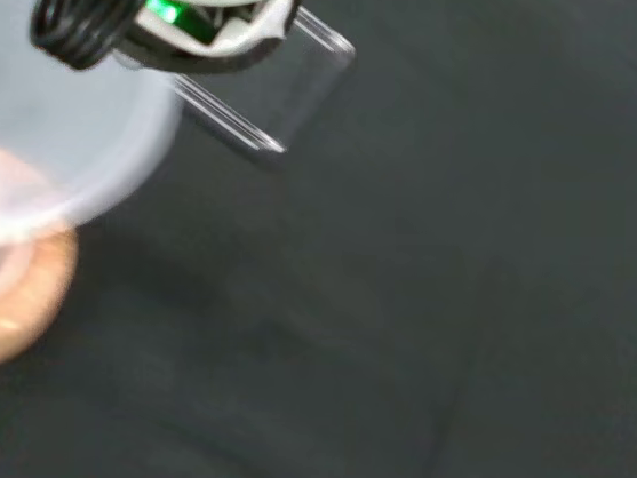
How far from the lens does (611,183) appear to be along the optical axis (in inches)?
18.14

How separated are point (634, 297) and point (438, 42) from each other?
197 millimetres

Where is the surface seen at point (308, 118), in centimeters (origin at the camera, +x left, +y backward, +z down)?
(0.5, -36.7, -6.4)

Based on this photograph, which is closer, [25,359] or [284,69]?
[25,359]

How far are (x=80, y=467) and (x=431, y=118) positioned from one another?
0.266 meters

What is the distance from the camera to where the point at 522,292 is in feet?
1.260

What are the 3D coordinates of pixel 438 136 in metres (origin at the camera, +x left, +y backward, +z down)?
(-0.070, -0.406, -0.060)

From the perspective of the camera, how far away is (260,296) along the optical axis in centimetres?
31.1

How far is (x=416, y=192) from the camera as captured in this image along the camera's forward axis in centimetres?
38.0

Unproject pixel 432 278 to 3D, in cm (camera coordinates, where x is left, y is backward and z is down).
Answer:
(-5.9, -36.0, 2.0)

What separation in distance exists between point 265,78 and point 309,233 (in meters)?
0.089

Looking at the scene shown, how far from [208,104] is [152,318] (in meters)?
0.114

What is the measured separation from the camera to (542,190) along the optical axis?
0.427 m

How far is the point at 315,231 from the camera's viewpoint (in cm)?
33.9

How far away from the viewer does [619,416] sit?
378 mm

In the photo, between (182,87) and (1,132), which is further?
(182,87)

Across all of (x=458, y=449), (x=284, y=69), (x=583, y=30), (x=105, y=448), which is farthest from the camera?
(x=583, y=30)

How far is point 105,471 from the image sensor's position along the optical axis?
255 millimetres

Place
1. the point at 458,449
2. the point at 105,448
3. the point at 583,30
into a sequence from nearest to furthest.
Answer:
1. the point at 105,448
2. the point at 458,449
3. the point at 583,30

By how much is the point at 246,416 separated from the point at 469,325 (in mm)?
132

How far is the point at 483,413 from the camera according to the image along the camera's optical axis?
1.113 feet

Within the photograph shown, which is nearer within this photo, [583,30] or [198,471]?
[198,471]

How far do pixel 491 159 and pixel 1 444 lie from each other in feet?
0.981
